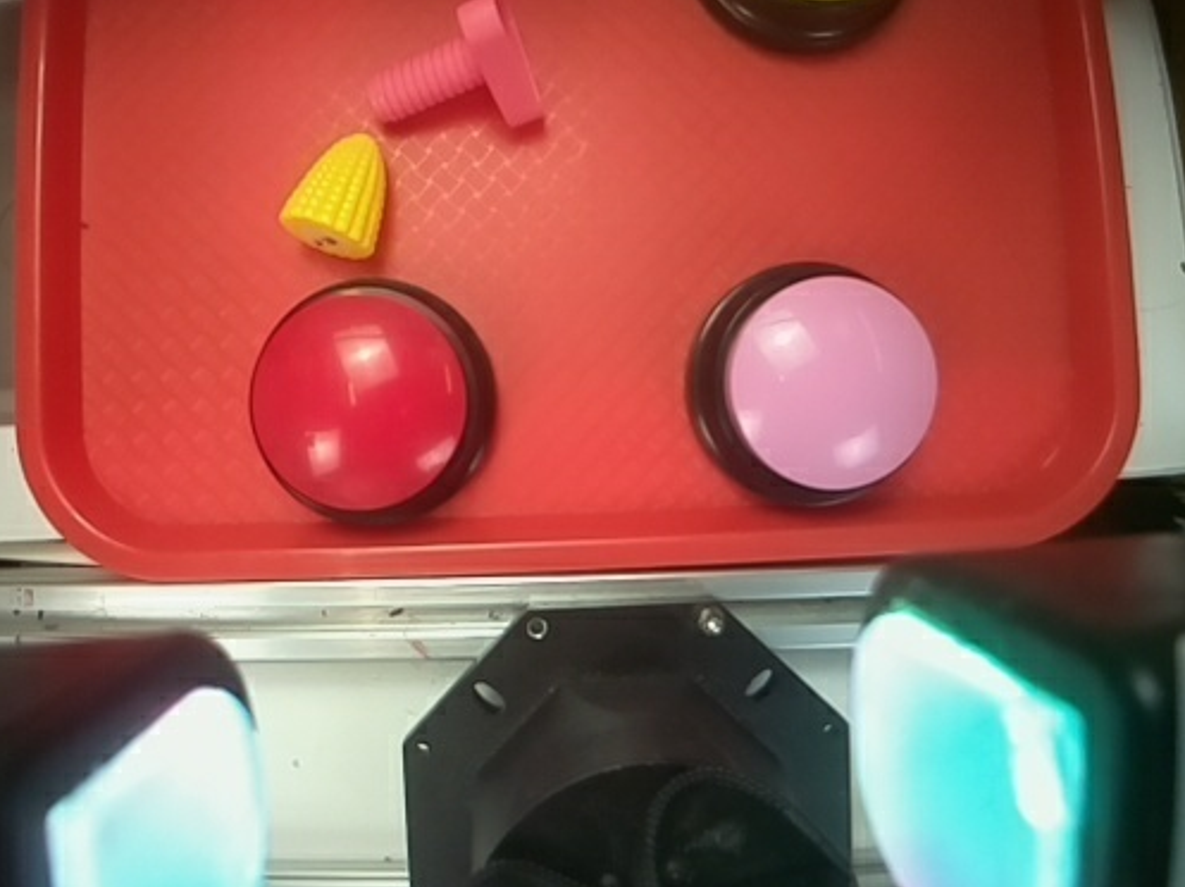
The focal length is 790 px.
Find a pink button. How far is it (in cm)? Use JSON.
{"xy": [819, 385], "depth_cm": 26.0}
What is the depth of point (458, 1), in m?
0.296
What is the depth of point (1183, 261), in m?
0.303
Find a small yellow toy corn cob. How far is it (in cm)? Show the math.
Pixel: (337, 199)
Endpoints: (324, 252), (349, 136)
Size in pixels = √((349 − 324)² + (252 − 136)²) = 119 px
Actual size ≈ 4.2 cm
Distance from the camera = focal length × actual size / size in pixels = 790 × 4.2 / 119 = 27.9 cm
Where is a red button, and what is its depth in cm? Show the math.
Pixel: (368, 397)
Endpoints: (286, 316), (458, 488)
Size in pixels = √((458 − 286)² + (488 − 316)²) = 243 px
Actual size ≈ 8.2 cm
Distance from the camera = focal length × actual size / size in pixels = 790 × 8.2 / 243 = 26.7 cm
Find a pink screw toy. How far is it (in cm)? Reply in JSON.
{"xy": [466, 67], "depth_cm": 27.1}
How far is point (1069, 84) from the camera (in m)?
0.294
